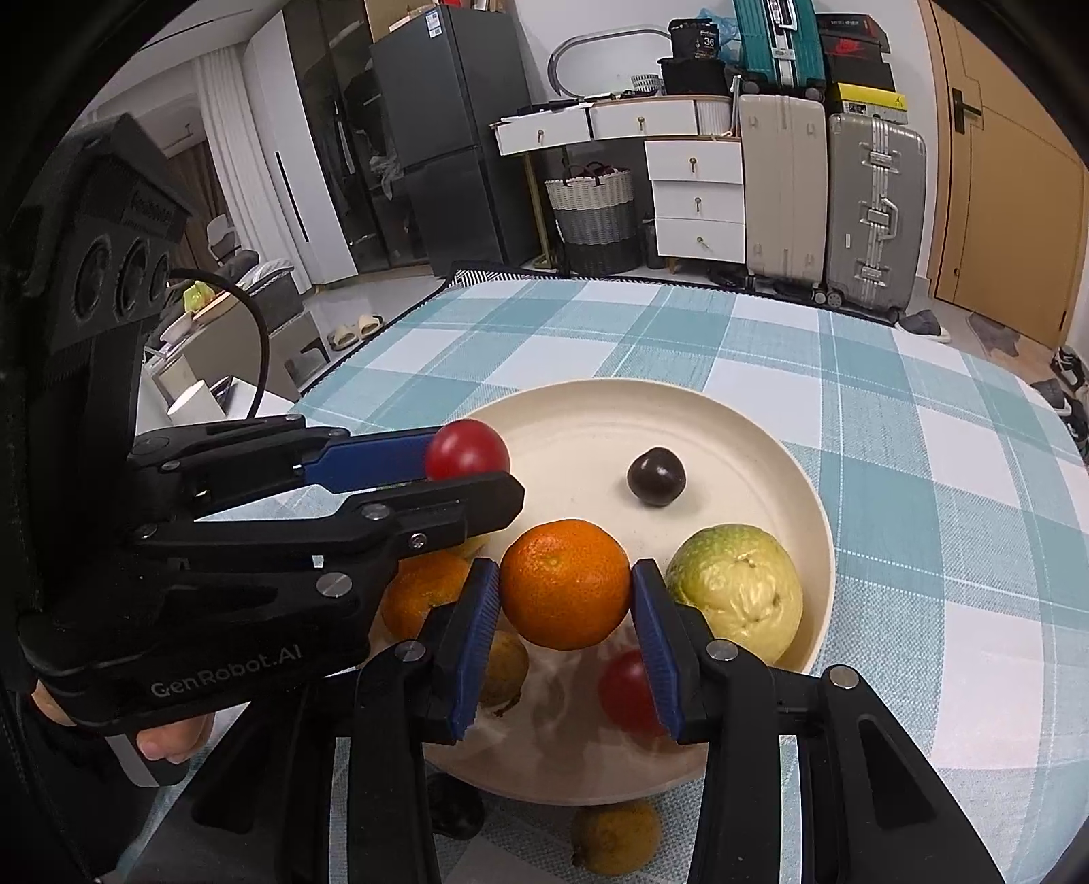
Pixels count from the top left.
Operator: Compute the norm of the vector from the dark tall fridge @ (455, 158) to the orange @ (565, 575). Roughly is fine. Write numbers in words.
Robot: two thousand twelve millimetres
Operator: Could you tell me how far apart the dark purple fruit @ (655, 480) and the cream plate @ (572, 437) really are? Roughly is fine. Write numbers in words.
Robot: sixty-six millimetres
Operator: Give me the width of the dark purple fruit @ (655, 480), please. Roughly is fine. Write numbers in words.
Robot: twenty-five millimetres
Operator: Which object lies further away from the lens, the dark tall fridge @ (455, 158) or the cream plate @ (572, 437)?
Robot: the dark tall fridge
